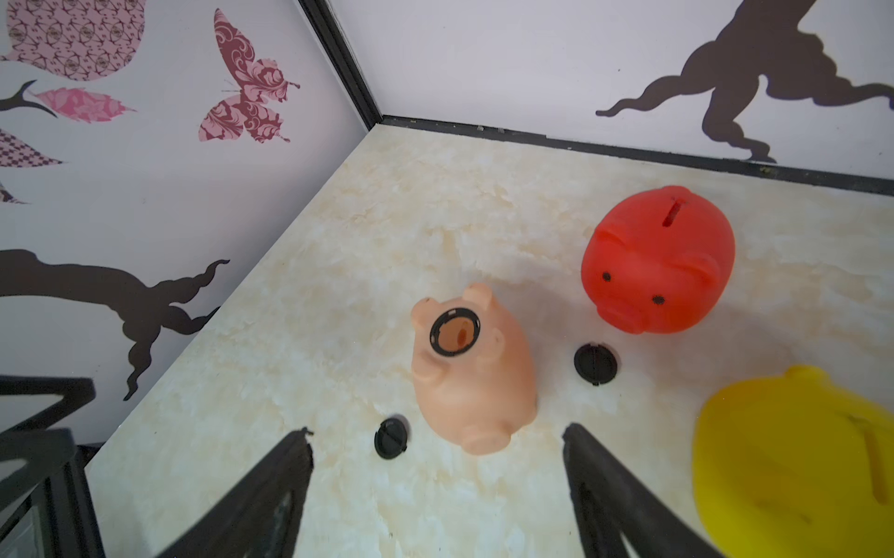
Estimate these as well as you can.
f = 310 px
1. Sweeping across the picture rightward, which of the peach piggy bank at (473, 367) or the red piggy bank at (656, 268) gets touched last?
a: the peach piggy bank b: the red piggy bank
b
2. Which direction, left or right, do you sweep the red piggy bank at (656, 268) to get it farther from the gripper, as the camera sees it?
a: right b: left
a
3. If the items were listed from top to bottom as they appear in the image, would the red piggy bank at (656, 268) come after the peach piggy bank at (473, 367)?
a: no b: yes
a
